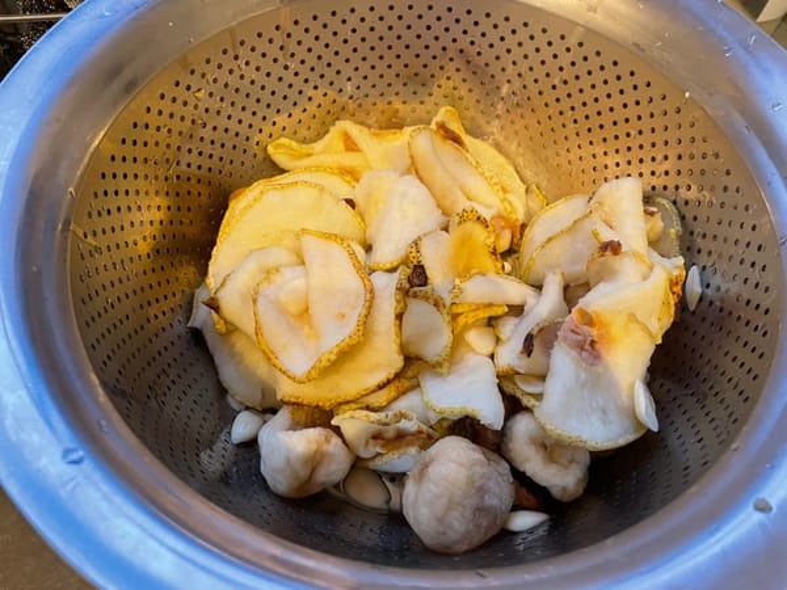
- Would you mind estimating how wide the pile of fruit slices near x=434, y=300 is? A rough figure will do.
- 16 centimeters
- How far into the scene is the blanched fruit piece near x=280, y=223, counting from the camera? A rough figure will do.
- 39 centimeters
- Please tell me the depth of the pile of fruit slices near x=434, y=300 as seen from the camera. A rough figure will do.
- 36 centimeters
